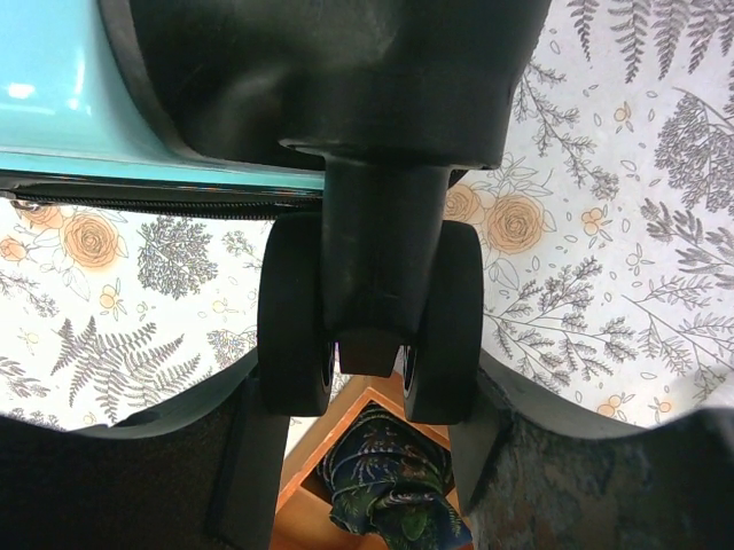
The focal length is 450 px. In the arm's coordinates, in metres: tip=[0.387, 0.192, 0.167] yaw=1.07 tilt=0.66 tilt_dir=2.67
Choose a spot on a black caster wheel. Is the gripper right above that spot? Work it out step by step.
Black caster wheel: pixel (442, 361)
Spot straight below the gripper: (369, 336)
Error right in the picture ≈ 0.018 m
Error up in the picture ≈ 0.010 m (as if seen from straight overhead; perspective puts the point's pixel below the landing spot)
Picture right, in the arm's axes = (cos(yaw), sin(yaw)) = (cos(1.07), sin(1.07)) = (0.480, 0.877)
Picture up, in the arm's axes = (-sin(yaw), cos(yaw)) = (-0.877, 0.480)
Move = error right * picture right + error up * picture up = 0.018 * (0.480, 0.877) + 0.010 * (-0.877, 0.480) = (0.000, 0.021) m
New position = tip + move = (0.387, 0.192) + (0.000, 0.021) = (0.387, 0.213) m
Distance to move = sqrt(0.000^2 + 0.021^2) = 0.021 m
Lined up (within 0.02 m)? 0.021 >= 0.02, so no
